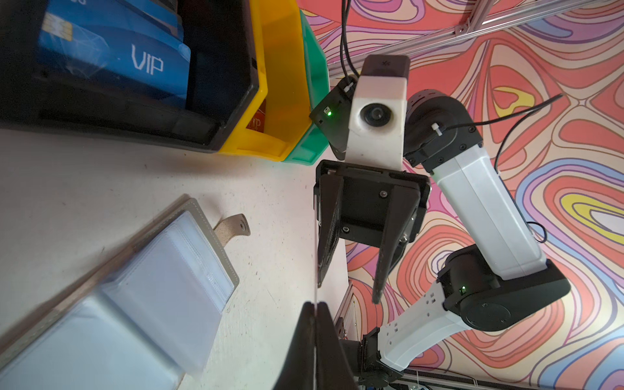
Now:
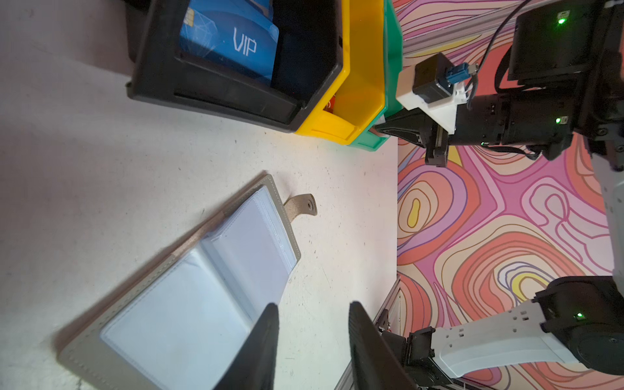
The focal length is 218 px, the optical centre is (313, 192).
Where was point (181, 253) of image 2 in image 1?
[69, 306]
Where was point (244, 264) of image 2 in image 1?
[163, 302]
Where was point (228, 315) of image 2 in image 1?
[146, 366]
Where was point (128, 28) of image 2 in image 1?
out of view
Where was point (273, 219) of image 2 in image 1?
[201, 246]
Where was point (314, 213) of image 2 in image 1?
[248, 233]
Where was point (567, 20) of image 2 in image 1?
moved
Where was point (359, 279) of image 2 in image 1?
[309, 293]
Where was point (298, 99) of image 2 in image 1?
[215, 118]
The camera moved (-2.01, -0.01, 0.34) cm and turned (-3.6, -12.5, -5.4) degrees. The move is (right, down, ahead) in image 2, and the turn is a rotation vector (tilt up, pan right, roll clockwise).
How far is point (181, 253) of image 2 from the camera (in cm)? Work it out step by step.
Same point in image 1: (69, 306)
Lens distortion: small, but non-square pixels can throw off triangulation
Estimated depth ≈ 14.0 cm
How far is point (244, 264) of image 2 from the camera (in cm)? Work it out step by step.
Same point in image 1: (163, 302)
Lens distortion: small, but non-square pixels can throw off triangulation
Estimated depth ≈ 17.0 cm
